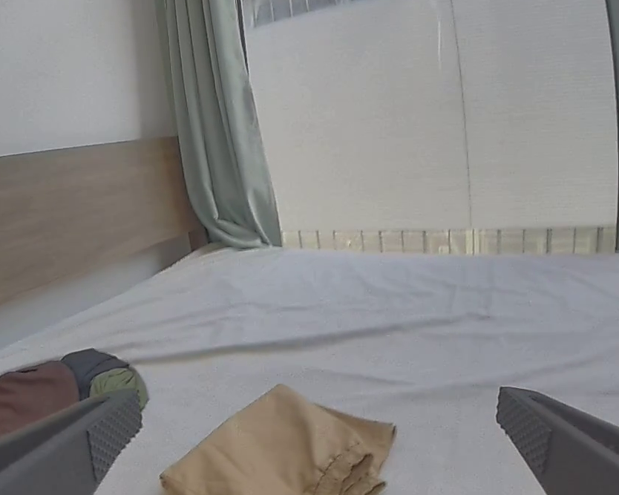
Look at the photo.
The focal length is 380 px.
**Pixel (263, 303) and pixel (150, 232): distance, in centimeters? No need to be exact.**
Roughly 61 cm.

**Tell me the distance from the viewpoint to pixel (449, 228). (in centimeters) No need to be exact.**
Roughly 135 cm.

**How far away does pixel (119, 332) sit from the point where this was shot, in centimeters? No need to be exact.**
Roughly 92 cm.

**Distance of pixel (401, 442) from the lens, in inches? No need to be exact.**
Roughly 20 in.

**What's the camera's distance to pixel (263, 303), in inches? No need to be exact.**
Roughly 41 in.

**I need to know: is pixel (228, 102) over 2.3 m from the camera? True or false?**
False.

